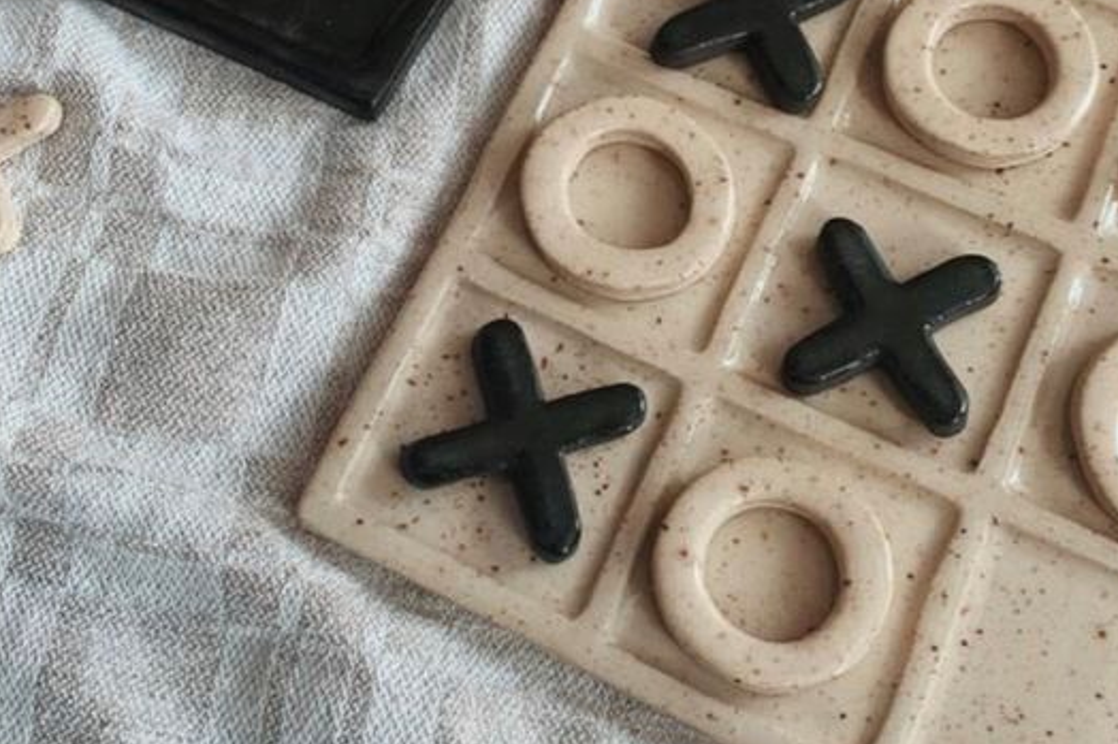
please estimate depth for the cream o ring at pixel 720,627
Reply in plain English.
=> The camera's distance to the cream o ring at pixel 720,627 comes out to 44.0 centimetres.
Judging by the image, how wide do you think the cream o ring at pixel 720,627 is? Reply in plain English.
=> The real width of the cream o ring at pixel 720,627 is roughly 3.7 centimetres.
